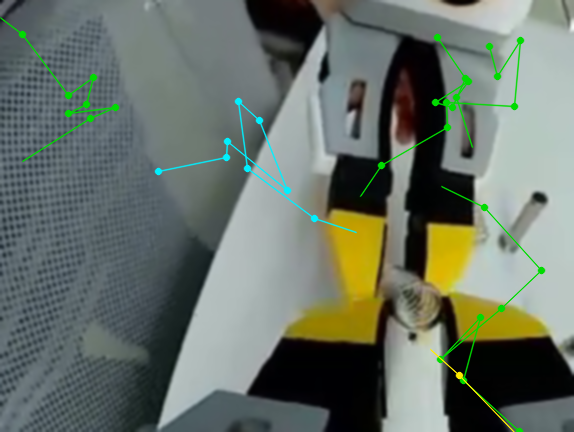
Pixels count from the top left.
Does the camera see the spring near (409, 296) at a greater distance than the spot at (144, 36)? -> No
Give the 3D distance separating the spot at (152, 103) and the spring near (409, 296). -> 19.9 cm
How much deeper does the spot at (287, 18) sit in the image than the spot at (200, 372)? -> 72.6 cm
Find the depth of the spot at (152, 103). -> 25.1 cm
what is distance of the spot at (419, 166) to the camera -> 17.3 cm
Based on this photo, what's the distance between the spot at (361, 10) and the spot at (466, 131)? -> 6.8 cm
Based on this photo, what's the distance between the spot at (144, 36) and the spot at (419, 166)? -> 18.3 cm
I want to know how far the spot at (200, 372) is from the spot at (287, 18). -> 92.8 cm
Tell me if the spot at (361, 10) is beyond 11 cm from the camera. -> Yes
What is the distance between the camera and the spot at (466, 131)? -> 16.1 cm
